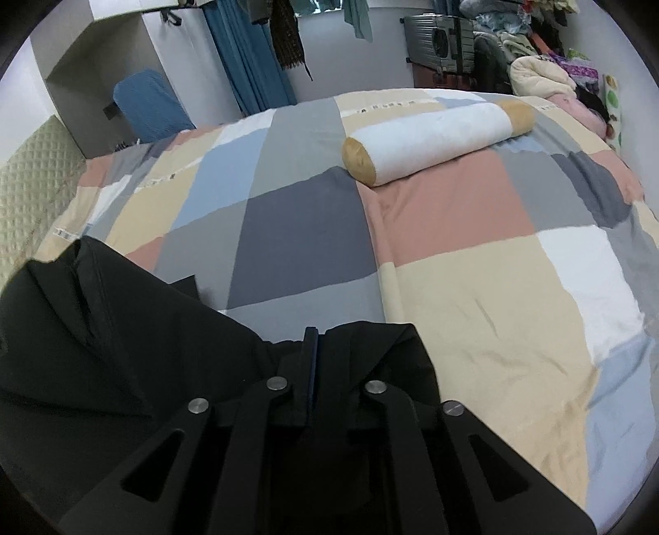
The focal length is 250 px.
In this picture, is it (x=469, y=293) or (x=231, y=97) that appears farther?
(x=231, y=97)

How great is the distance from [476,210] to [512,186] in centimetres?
9.4

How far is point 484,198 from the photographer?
0.27m

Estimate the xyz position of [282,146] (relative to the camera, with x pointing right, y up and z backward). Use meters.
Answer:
(-0.083, 0.238, -0.437)

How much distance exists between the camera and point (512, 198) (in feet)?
0.85

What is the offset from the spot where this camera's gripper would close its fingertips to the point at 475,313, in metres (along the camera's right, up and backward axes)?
(0.131, -0.001, -0.066)

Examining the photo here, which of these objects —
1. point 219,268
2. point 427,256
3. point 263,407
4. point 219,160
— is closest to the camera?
point 263,407

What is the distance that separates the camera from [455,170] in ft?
0.98

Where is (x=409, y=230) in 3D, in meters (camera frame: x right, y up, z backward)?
(0.089, 0.044, -0.260)

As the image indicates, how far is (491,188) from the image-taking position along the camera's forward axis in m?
0.27

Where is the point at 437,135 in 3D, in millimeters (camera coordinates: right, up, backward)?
(151, 184, -284)

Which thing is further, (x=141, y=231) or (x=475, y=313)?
(x=141, y=231)

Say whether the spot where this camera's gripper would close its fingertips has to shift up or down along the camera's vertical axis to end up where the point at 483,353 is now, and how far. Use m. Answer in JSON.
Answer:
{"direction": "down", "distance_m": 0.032}

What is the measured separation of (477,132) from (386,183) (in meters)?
0.19

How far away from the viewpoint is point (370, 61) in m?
1.44

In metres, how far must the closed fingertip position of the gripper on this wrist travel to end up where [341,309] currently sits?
0.10

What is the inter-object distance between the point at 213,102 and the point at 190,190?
133.5 centimetres

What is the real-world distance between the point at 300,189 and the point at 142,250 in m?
0.31

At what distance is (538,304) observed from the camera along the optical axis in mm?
182

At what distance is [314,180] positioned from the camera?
34.5 cm

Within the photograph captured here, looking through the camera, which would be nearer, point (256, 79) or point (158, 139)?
point (158, 139)

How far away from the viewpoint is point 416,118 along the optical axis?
288 mm

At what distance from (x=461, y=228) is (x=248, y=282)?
24.6 centimetres

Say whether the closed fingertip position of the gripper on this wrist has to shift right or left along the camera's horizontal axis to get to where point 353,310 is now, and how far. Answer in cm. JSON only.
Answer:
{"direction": "right", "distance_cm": 2.3}

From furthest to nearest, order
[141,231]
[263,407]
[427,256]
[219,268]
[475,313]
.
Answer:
[141,231] → [219,268] → [427,256] → [475,313] → [263,407]

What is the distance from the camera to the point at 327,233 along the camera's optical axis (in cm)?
28.4

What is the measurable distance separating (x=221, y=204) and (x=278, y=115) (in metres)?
0.35
